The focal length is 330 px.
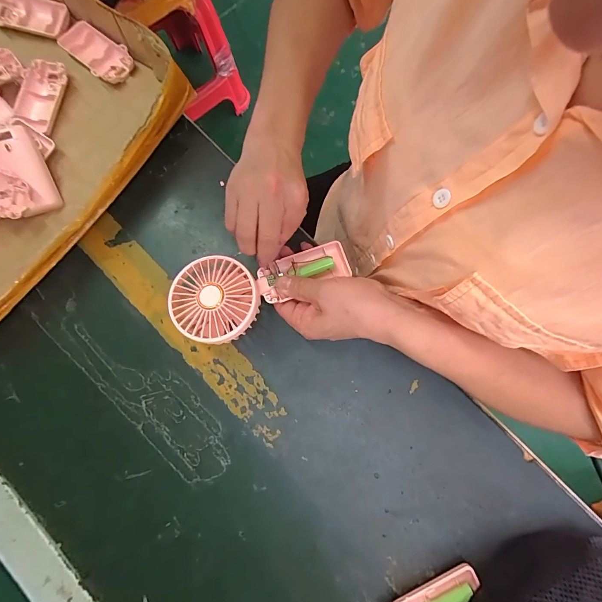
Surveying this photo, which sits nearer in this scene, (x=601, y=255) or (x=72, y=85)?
(x=601, y=255)

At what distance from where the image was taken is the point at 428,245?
0.24 m

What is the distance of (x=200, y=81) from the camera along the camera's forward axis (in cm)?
123.9

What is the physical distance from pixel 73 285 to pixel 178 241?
12.2 cm

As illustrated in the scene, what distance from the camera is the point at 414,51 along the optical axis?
0.656 ft

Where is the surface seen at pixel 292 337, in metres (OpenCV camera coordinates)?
(-0.009, 0.040, 0.369)

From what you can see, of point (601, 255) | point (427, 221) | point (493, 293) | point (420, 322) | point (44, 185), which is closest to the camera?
point (601, 255)

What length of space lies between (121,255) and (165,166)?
118 mm

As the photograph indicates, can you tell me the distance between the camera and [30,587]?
319mm

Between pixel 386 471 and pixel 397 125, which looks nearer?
pixel 397 125

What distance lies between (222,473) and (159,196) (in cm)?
31.5

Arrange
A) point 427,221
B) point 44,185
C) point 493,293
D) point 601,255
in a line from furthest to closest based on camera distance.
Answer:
point 44,185, point 427,221, point 493,293, point 601,255

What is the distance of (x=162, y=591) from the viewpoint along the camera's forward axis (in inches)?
12.88

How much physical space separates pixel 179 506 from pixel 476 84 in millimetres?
426

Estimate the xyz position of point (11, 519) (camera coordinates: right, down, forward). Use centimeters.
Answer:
(-27.3, 20.7, 33.0)

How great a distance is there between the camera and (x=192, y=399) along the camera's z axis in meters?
0.36

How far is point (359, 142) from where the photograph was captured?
0.26 meters

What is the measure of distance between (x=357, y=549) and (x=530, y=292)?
0.30 metres

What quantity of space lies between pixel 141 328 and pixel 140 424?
100mm

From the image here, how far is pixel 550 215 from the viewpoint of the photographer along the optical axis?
6.79 inches

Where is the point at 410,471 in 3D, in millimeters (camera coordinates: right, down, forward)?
(113, 174, 344)

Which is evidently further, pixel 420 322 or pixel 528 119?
pixel 420 322

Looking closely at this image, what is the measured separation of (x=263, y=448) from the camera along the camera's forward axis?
349 millimetres
